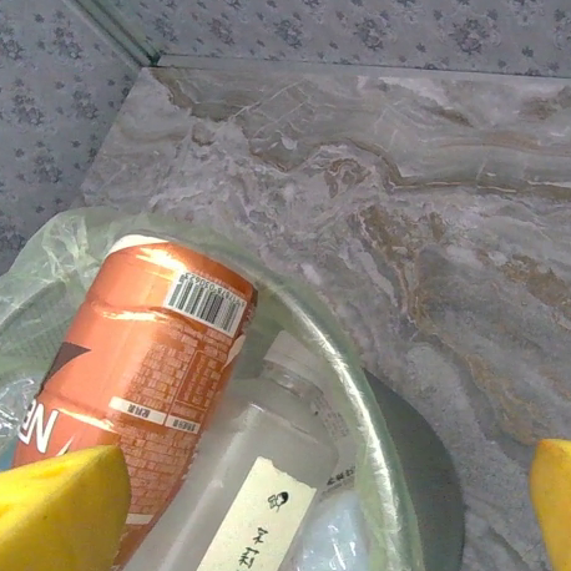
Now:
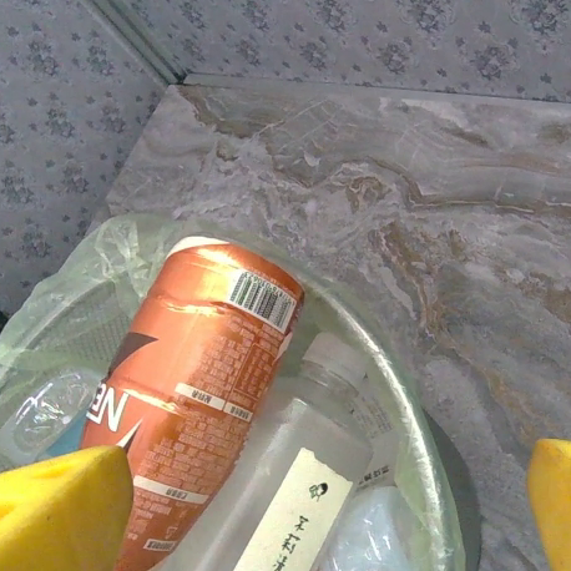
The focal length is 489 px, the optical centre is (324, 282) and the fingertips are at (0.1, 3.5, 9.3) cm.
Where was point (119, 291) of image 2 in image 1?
[70, 291]
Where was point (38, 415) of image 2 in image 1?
out of view
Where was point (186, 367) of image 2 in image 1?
[121, 379]
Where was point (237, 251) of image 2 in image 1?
[177, 250]
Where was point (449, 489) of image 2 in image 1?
[409, 500]
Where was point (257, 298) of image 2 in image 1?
[200, 301]
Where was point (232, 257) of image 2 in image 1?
[172, 257]
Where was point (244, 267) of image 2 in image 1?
[185, 268]
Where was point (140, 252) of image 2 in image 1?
[89, 250]
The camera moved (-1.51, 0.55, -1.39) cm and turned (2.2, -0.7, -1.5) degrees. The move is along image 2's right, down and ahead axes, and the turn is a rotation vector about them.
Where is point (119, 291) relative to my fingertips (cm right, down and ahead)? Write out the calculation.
Same point in image 1: (70, 291)
Lens distortion: small
With the camera's turn undone = (70, 291) rotated by (-2.2, 0.7, 1.5) degrees = (77, 303)
Parallax in x = 77 - 119 = -42 px
Pixels from centre = 77 - 324 = -247 px
Depth = (focal length * move right - pixels from centre * move ahead) / parallax = (489 * (-1.51) - (-247) * (-1.39)) / (-42) = (-738.39 - 343.33) / (-42) = -1081.72 / (-42) = 25.8 cm
Right of the camera = (x - centre x) * depth / focal length = (119 - 324) * 25.8 / 489 = -10.8 cm
Down from the camera = (y - centre y) * depth / focal length = (291 - 282) * 25.8 / 489 = 0.5 cm
From the fingertips = (right, down, depth) - fingertips = (-10.8, 0.5, 25.8) - (0.1, 3.5, 9.3) = (-10.9, -3.0, 16.5) cm
Would closing now pinch that exact spot? no
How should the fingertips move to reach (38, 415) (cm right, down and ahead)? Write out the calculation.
Same point in image 1: out of view, so can't triangulate
Estimated depth ≈ 25.8 cm
Right of the camera ≈ -15.3 cm
Down from the camera ≈ 7.1 cm
From the fingertips = (right, down, depth) - fingertips = (-15.3, 7.1, 25.8) - (0.1, 3.5, 9.3) = (-15.4, 3.6, 16.5) cm
Would closing now pinch that exact spot? no
